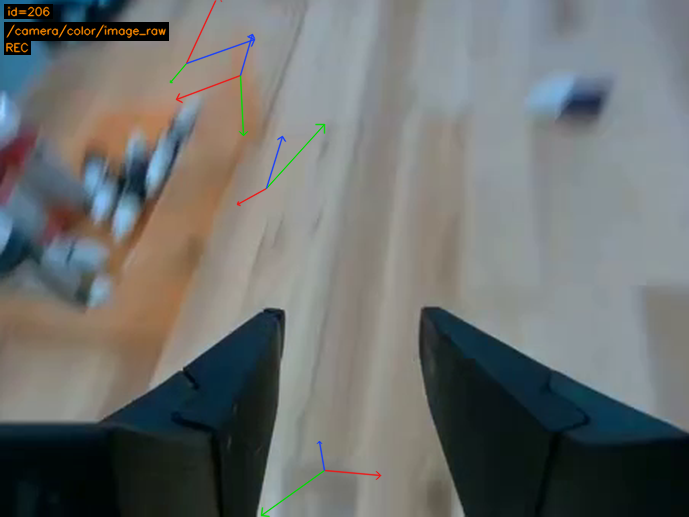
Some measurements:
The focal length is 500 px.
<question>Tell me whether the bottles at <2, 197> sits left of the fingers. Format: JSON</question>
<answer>{"result": true}</answer>
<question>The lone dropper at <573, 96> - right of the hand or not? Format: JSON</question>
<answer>{"result": true}</answer>
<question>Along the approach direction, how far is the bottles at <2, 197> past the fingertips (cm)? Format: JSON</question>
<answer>{"result_cm": 22.3}</answer>
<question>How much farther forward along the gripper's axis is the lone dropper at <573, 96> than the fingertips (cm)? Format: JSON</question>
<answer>{"result_cm": 26.8}</answer>
